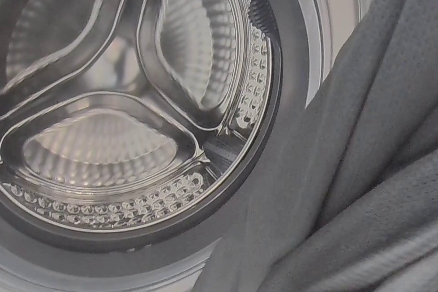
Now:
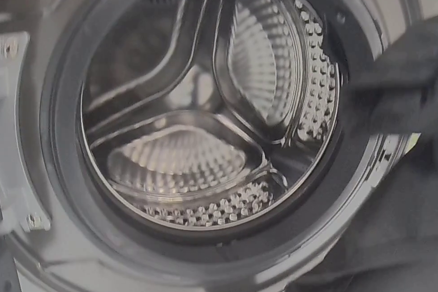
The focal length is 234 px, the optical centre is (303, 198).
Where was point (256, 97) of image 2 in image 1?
[192, 79]
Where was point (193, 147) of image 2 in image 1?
[116, 133]
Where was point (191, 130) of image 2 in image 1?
[112, 114]
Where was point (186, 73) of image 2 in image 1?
[105, 48]
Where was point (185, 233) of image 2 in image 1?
[91, 237]
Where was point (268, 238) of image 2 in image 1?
[184, 241]
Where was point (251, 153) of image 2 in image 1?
[182, 141]
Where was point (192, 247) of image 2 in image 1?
[94, 254]
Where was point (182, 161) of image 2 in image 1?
[103, 150]
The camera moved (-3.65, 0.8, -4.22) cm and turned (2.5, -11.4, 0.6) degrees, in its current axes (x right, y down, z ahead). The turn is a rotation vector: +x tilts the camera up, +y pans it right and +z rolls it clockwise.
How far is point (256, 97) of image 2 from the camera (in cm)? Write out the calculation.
Match in image 1: (192, 79)
Lens distortion: too large to triangulate
Depth by eye ≈ 47.3 cm
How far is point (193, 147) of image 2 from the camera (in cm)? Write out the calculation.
Match in image 1: (116, 133)
Lens distortion: too large to triangulate
Depth by eye ≈ 44.7 cm
